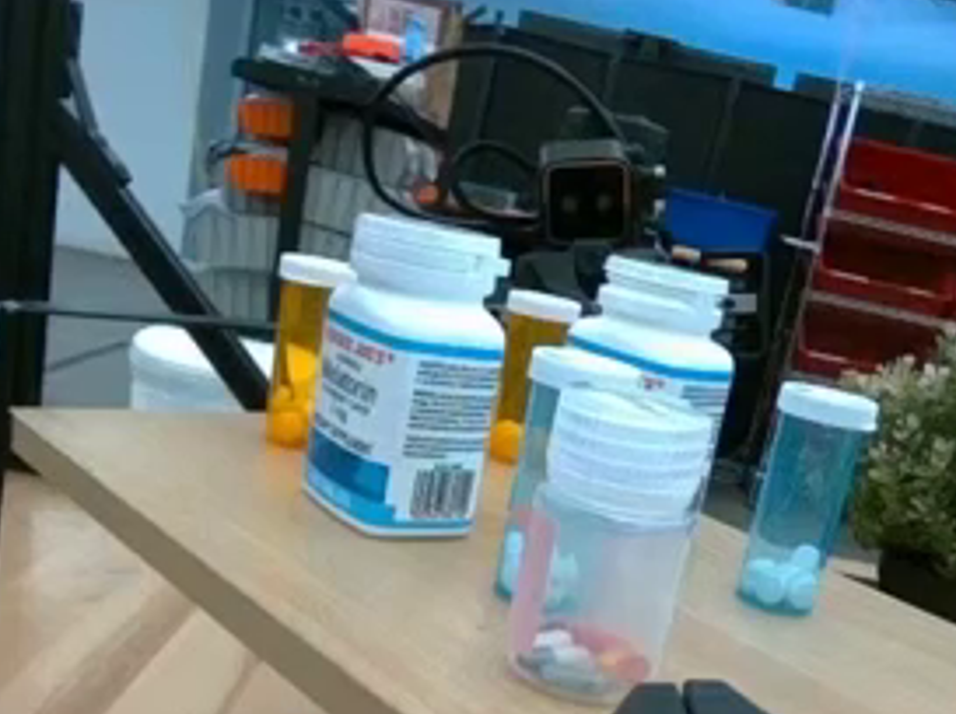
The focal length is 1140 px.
Q: How wide does the hand have to open to take the bottle at <414, 344>? (Unit: metres)
A: Just about 0.047 m.
Q: What distance separates the bottle at <414, 344> from the camera? (Unit: metres)
A: Looks like 0.288 m.
Q: What's the real length of the bottle at <414, 344>, longest dimension? (Unit: metres)
A: That's around 0.082 m.
